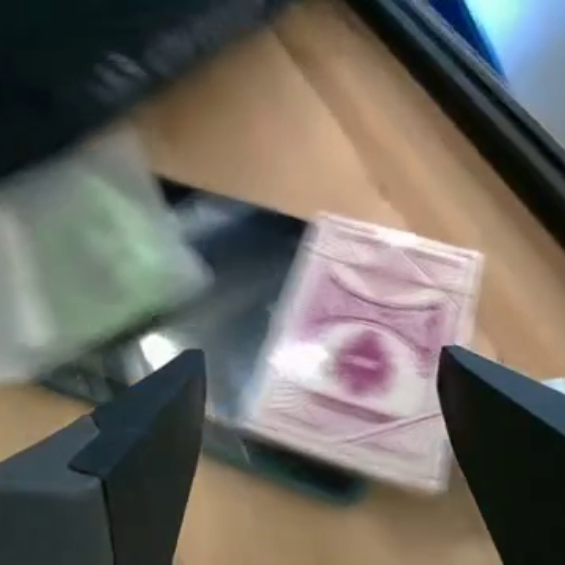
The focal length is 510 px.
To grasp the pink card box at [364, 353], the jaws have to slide right.
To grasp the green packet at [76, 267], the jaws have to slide left.
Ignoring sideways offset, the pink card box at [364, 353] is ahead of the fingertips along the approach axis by 5.2cm.
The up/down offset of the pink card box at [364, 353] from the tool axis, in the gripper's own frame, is 2.4cm down.
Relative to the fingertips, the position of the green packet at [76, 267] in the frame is higher.
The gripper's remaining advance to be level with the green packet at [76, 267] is 11.0cm.
